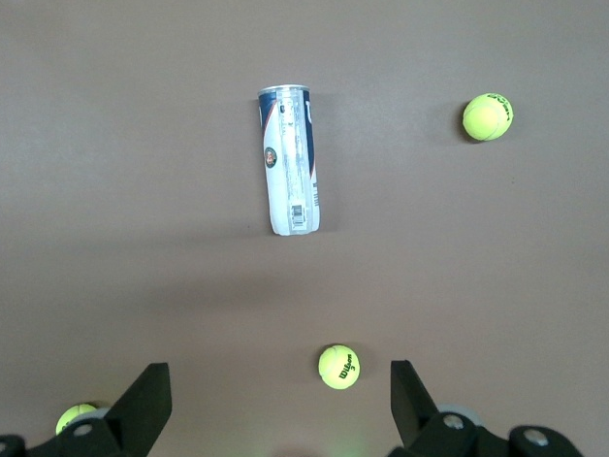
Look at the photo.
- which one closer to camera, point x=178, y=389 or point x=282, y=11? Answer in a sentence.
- Of point x=178, y=389 and point x=282, y=11, the camera is closer to point x=282, y=11.
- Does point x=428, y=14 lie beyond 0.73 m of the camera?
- No.
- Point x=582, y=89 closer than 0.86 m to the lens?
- Yes.
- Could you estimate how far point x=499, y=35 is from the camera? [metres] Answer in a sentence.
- From where the picture was taken, point x=499, y=35 is about 0.554 m away.
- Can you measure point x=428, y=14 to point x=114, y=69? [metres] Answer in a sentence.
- The Euclidean distance from point x=428, y=14 to point x=114, y=69 measures 0.480 m.
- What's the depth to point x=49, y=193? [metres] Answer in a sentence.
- The depth of point x=49, y=193 is 0.609 m.
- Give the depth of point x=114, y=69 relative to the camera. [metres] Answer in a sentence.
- The depth of point x=114, y=69 is 0.574 m.
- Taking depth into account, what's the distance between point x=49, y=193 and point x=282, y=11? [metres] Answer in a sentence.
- The segment joining point x=49, y=193 and point x=282, y=11 has a length of 0.469 m.
